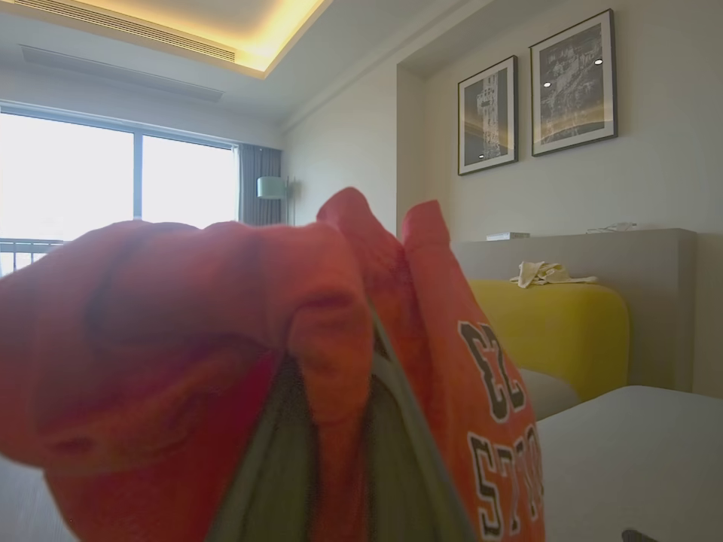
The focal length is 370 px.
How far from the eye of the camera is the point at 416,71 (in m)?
2.39

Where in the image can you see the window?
(67, 181)

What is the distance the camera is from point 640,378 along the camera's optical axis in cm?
130.4

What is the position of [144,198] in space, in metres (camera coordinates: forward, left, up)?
(3.140, 1.912, 0.640)

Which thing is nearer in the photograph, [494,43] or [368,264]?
[368,264]

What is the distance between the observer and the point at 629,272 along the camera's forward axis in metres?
1.33

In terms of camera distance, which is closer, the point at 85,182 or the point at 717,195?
the point at 717,195

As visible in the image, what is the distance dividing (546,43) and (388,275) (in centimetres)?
232.6

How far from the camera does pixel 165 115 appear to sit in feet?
9.72

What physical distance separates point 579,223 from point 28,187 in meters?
3.73

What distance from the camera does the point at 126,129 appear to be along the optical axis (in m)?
3.02

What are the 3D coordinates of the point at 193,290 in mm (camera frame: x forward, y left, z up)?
(61, 28, -3)

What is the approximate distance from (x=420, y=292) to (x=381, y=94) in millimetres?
2636

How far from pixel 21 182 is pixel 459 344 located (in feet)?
12.22

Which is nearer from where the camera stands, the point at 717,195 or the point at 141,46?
the point at 717,195

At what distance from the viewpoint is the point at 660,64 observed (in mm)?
1461

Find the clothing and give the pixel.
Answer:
(172,339)

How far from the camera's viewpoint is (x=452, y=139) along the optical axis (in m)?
2.29

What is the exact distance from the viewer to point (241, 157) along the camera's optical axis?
337.6 cm
